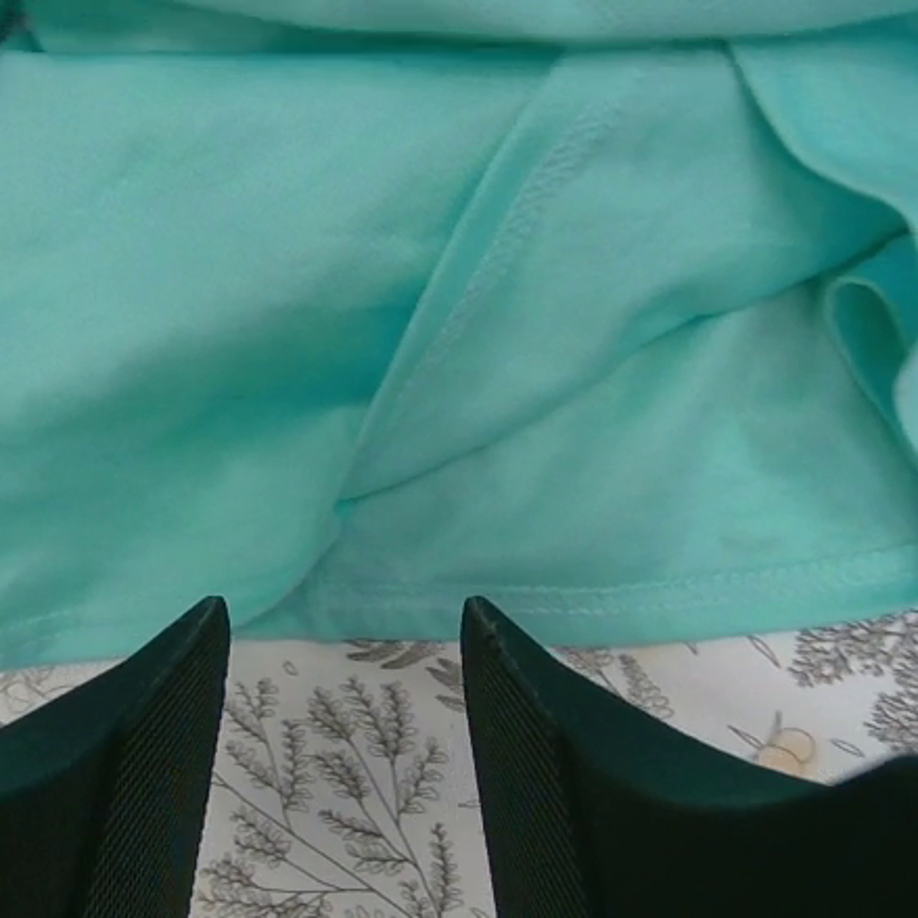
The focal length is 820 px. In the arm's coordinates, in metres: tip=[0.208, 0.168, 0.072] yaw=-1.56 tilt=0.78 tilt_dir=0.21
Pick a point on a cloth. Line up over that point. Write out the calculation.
Cloth: at (383, 325)
Where the gripper would land: (391, 560)
Offset right in the picture ≈ 0.002 m
Offset up in the picture ≈ 0.056 m
Picture right, in the arm's axes = (cos(yaw), sin(yaw)) = (cos(-1.56), sin(-1.56)) = (0.011, -1.000)
Picture up, in the arm's axes = (-sin(yaw), cos(yaw)) = (1.000, 0.011)
Move = offset right × picture right + offset up × picture up = 0.002 × (0.011, -1.000) + 0.056 × (1.000, 0.011) = (0.056, -0.001) m
Goal = tip + move = (0.208, 0.168) + (0.056, -0.001) = (0.264, 0.167) m
Distance to move = √(0.056² + (-0.001)²) = 0.056 m
Lined up before moving (within 0.02 m)? 0.056 ≥ 0.02, so no
